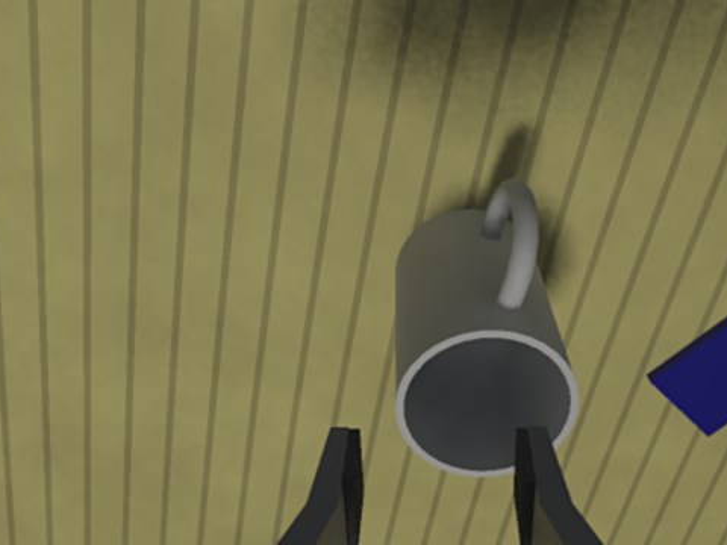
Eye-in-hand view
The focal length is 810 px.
**Question:** How far do you reckon the tile at <718, 376> is from the mug at <482, 374>?
**Answer:** ~0.137 meters

**Question:** Work out how far the surface at <391, 406> is from the camera's viewpoint.
**Answer:** The camera is 0.443 meters from the surface at <391, 406>.

**Question:** Estimate depth: the mug at <482, 374>.
**Answer:** It's about 0.379 meters away.

**Question:** Need depth of the surface at <706, 447> from the camera.
**Answer:** Estimated at 0.450 meters.

